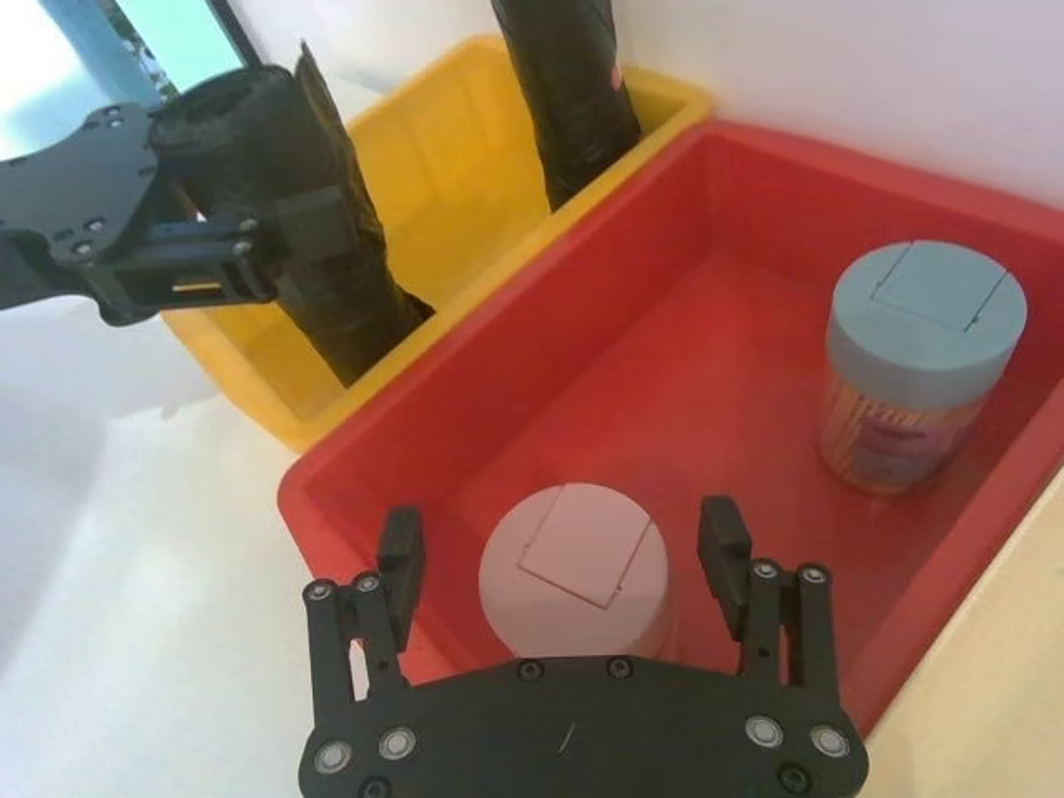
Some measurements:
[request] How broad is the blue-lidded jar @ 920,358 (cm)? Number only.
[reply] 4.9
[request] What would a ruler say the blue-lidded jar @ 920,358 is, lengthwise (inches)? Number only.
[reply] 3.4
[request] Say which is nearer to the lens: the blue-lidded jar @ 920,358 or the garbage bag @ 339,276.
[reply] blue-lidded jar
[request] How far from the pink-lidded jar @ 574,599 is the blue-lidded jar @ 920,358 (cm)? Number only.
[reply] 11.3
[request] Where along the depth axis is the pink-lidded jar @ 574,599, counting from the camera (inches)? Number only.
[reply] 6.6
